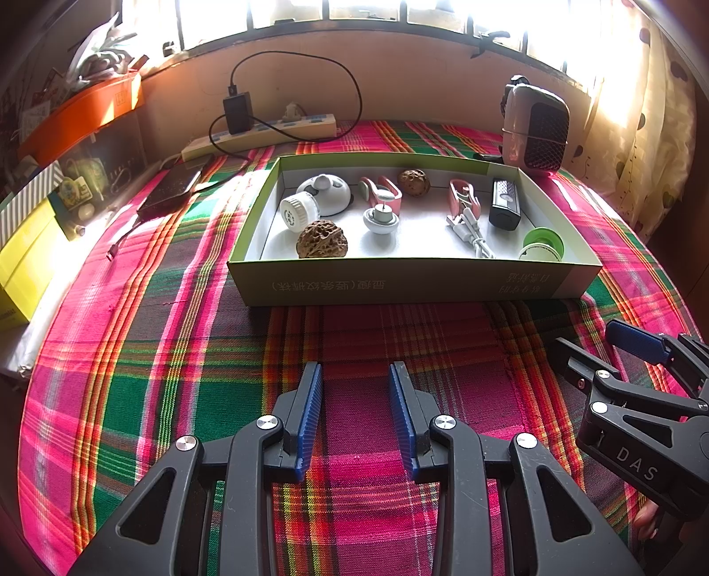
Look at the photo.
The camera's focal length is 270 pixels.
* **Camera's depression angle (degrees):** 48°
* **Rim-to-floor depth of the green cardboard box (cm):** 3.5 centimetres
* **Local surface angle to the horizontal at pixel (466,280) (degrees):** 88°
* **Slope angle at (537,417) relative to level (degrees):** 0°
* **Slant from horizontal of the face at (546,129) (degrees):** 83°
